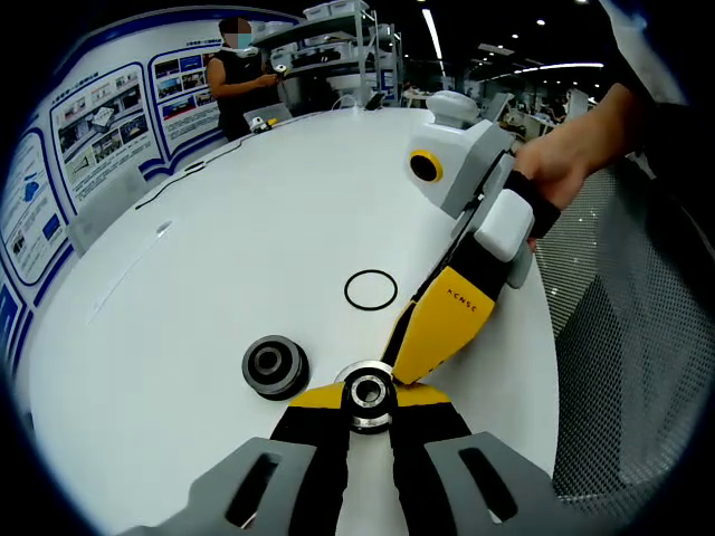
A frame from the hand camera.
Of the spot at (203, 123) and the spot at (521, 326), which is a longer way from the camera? The spot at (203, 123)
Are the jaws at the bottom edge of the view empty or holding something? holding something
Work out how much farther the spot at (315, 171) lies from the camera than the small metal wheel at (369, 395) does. Approximately 285 millimeters
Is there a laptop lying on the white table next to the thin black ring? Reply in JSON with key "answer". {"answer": "no"}
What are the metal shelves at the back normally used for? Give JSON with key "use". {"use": "storing things"}
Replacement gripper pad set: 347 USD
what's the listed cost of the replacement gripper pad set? 347 USD
